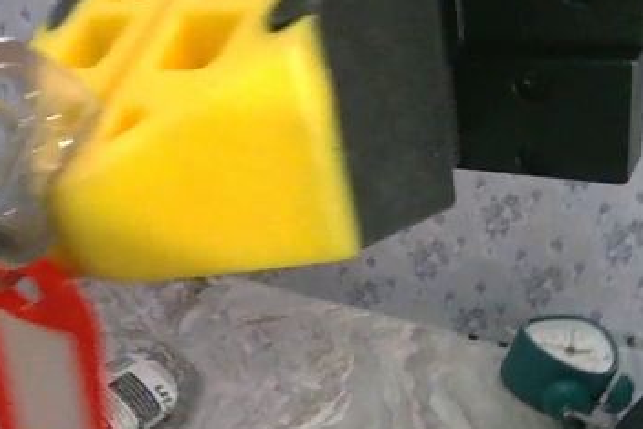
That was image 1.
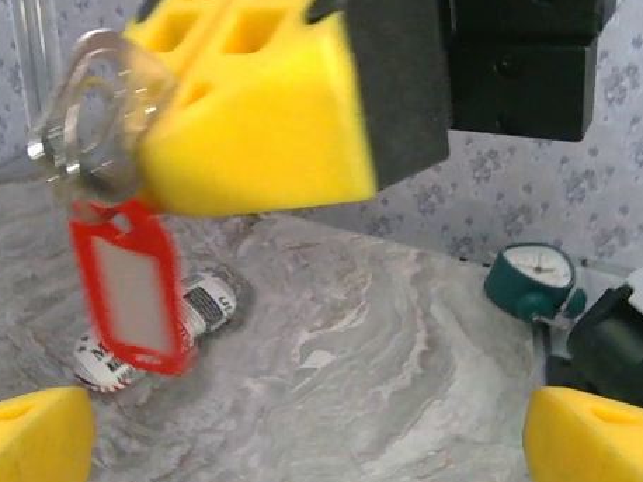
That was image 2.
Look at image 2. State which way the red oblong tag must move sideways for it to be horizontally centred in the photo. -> right
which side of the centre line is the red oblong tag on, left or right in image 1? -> left
